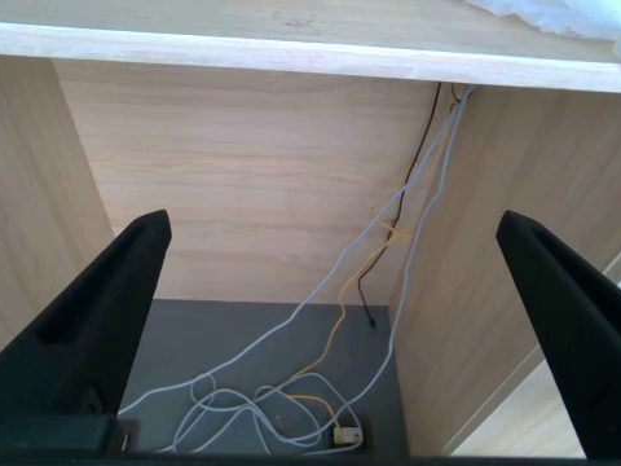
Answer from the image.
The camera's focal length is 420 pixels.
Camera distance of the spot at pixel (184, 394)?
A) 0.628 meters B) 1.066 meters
B
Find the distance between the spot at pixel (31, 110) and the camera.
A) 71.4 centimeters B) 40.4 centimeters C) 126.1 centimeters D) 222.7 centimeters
A
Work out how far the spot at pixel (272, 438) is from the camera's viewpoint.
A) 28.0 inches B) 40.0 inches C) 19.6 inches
B
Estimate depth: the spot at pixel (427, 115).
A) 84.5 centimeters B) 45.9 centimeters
A
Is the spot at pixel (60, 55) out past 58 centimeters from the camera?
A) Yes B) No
B
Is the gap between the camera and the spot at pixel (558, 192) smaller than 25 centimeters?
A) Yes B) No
B
